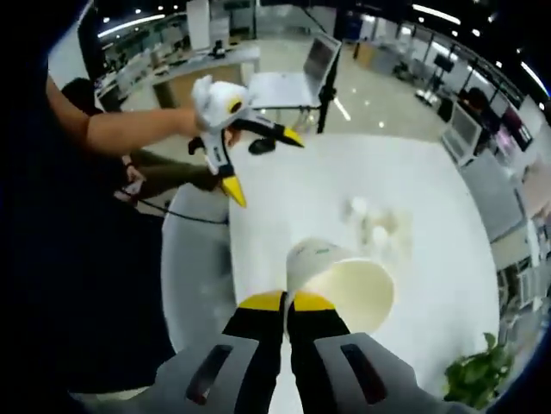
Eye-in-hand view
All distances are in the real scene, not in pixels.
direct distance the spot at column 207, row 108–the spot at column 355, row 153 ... 58 cm.
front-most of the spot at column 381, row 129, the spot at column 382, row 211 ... The spot at column 382, row 211.
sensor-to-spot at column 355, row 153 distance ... 64 cm.
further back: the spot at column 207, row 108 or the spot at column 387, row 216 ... The spot at column 387, row 216.
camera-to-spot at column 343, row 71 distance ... 311 cm.
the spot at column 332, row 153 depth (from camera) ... 63 cm.
